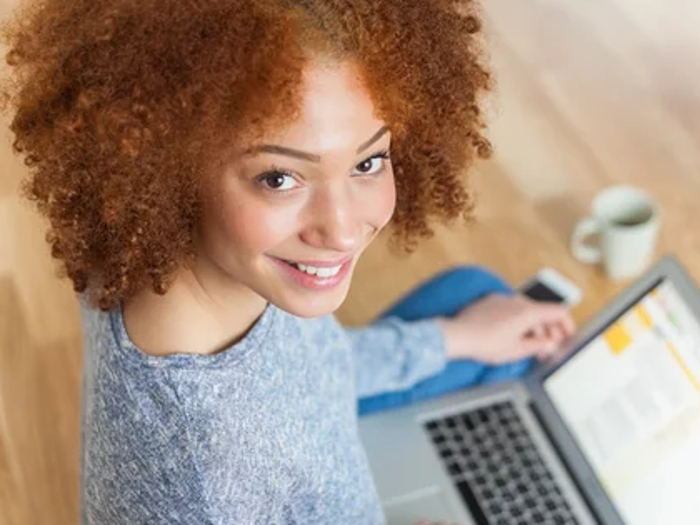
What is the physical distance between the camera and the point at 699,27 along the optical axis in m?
1.91

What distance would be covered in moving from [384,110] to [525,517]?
565mm

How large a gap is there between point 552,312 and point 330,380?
35cm

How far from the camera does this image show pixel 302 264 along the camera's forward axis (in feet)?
2.52

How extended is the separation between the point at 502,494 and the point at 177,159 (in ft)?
1.96

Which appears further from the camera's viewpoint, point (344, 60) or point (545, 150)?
point (545, 150)

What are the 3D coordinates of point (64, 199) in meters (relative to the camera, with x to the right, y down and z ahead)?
(-0.20, -0.04, 0.77)

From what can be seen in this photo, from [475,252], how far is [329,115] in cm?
91

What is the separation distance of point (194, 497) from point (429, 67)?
1.11 ft

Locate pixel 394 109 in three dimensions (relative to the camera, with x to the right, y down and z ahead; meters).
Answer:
(0.03, -0.10, 0.75)

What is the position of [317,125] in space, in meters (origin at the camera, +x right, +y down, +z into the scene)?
(-0.02, -0.09, 0.70)

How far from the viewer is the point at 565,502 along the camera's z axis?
1143 mm

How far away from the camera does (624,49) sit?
1881 mm

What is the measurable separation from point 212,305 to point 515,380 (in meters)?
0.52

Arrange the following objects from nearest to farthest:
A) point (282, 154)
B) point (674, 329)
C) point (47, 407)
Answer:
point (282, 154) → point (674, 329) → point (47, 407)

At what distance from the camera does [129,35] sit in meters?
0.69

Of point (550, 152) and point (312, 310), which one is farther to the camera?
point (550, 152)

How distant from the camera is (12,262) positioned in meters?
1.67

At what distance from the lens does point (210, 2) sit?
68 cm

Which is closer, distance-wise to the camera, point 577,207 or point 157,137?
point 157,137

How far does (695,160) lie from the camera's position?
1.67 m

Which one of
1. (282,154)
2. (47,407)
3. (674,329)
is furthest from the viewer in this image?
(47,407)

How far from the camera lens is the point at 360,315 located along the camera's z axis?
152cm
